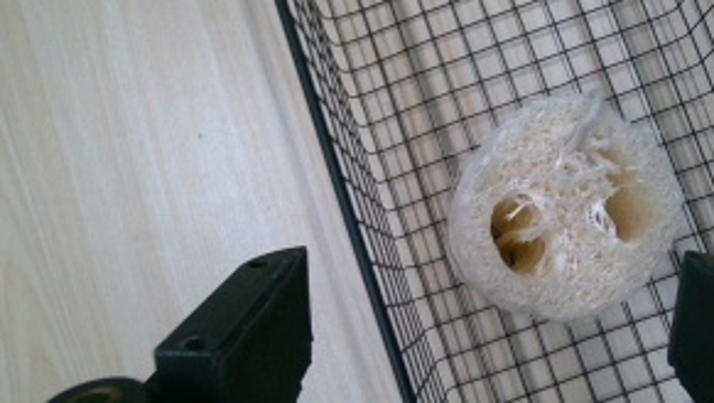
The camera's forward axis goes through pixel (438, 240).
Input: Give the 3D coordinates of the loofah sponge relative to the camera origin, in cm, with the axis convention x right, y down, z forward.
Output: (3.6, -0.6, 14.7)
